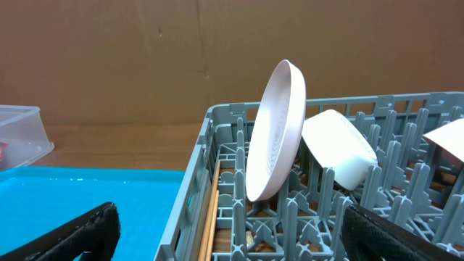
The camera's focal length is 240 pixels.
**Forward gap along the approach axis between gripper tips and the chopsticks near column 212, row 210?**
Still 17.3 centimeters.

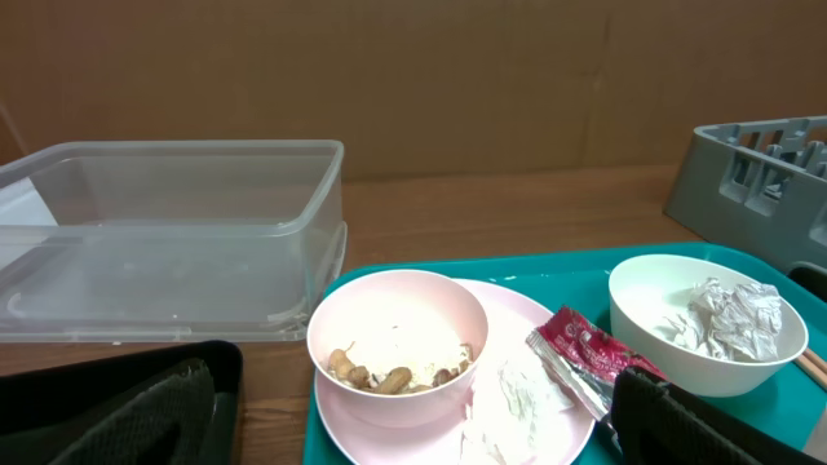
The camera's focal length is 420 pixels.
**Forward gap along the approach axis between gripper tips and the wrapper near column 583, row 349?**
Still 12.8 centimeters.

